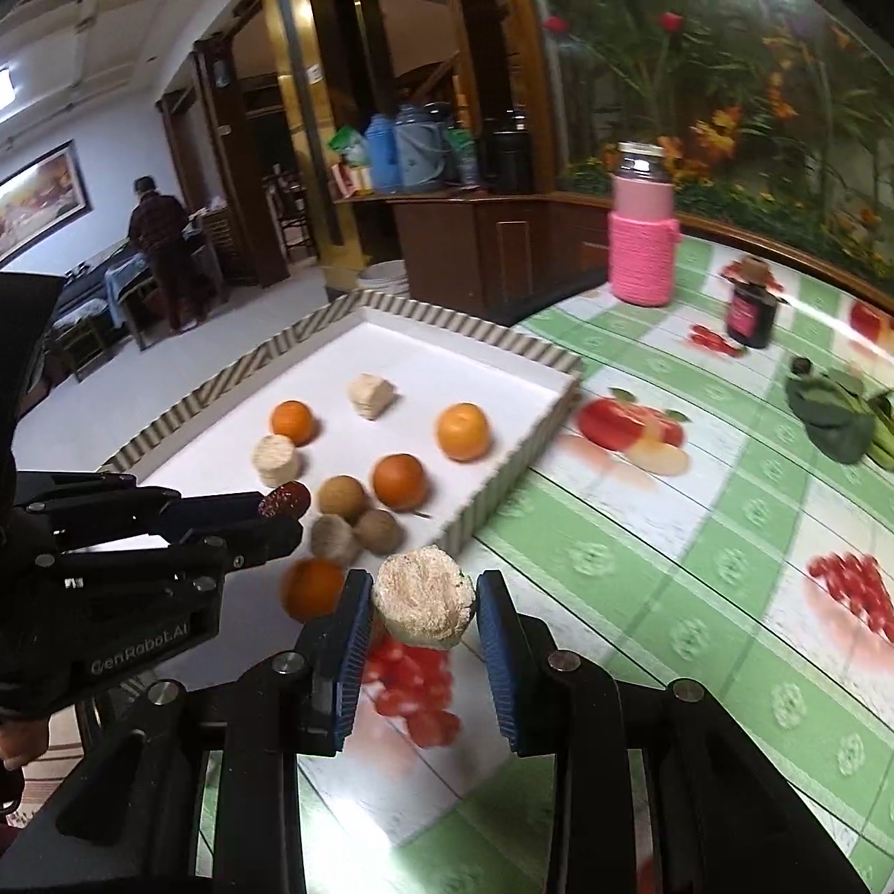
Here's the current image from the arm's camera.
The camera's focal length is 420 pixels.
From which side should air be blown at the pink-sleeved bottle seen at (645,234) to move it away from the photo's middle, left or right?
A) left
B) right
A) left
If you slide a card upward over the picture from the bottom, which of the beige chunk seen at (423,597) or the pink-sleeved bottle seen at (645,234) disappears later?
A) the pink-sleeved bottle
B) the beige chunk
A) the pink-sleeved bottle
Is it wrong to say the pink-sleeved bottle seen at (645,234) isn't to the right of the beige chunk?
A) yes
B) no
A) yes
